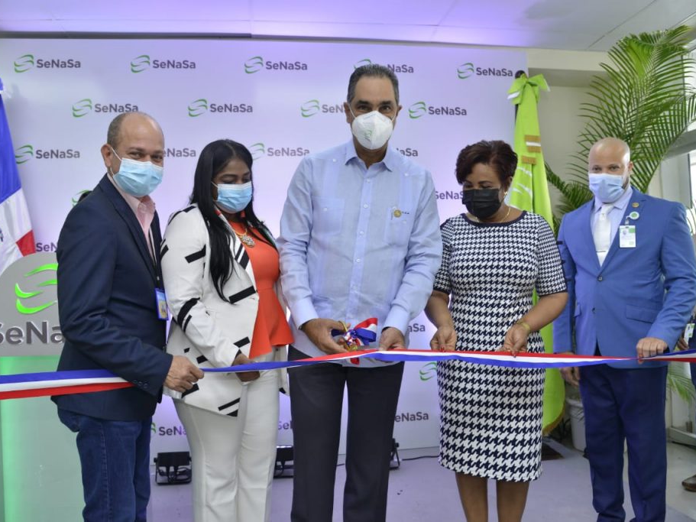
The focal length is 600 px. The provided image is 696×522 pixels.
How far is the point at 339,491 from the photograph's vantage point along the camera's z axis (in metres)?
3.71

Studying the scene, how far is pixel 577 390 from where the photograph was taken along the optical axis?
479cm

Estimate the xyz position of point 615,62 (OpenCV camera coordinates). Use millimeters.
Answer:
(2031, -1510, 4595)

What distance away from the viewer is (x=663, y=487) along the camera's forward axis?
2577 millimetres

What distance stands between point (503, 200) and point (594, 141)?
3.30 metres

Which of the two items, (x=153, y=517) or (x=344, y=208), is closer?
(x=344, y=208)

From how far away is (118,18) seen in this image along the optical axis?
4377 millimetres

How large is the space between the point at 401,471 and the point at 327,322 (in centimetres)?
255

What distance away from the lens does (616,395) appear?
2.66 meters

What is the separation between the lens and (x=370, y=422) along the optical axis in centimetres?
198

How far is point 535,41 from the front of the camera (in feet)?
16.7

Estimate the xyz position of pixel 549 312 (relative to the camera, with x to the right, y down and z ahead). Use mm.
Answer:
(776, 197, 2323)

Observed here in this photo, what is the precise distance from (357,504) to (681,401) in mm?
3968

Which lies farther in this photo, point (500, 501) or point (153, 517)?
point (153, 517)

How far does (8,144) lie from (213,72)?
1559mm

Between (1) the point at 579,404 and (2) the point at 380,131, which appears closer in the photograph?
(2) the point at 380,131

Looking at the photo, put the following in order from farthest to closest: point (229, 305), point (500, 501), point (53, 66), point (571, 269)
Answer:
point (53, 66) → point (571, 269) → point (500, 501) → point (229, 305)

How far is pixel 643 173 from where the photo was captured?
449 cm

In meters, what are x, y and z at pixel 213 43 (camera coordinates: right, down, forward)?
(-1.03, -1.68, 4.57)

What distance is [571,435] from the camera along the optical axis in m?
4.98

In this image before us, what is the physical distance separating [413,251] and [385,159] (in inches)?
13.3

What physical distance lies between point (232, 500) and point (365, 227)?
104cm

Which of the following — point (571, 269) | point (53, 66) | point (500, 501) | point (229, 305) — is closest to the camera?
point (229, 305)
